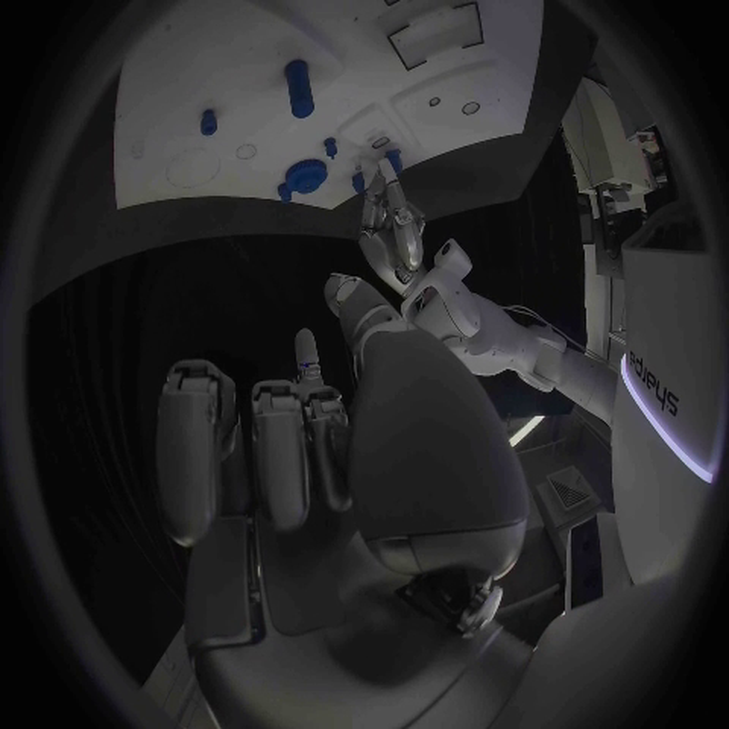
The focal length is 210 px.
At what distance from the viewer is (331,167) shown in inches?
9.95

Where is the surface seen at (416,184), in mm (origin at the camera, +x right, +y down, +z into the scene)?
(125, -314, 371)

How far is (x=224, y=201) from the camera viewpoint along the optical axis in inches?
9.01

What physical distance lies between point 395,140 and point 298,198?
0.191 m

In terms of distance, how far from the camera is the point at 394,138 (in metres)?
0.203

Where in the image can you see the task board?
(230, 69)

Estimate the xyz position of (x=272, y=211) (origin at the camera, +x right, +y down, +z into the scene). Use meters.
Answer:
(-0.169, -0.236, 0.332)

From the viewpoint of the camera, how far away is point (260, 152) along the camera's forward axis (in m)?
0.171

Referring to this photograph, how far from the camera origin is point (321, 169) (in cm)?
23.3

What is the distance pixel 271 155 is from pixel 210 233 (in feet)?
0.693

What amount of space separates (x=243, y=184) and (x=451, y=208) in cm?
61.8

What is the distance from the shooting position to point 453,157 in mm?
267

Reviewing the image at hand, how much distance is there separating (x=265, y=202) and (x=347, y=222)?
0.290 m

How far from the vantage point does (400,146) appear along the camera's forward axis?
0.221 meters

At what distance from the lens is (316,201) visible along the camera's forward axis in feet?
1.140
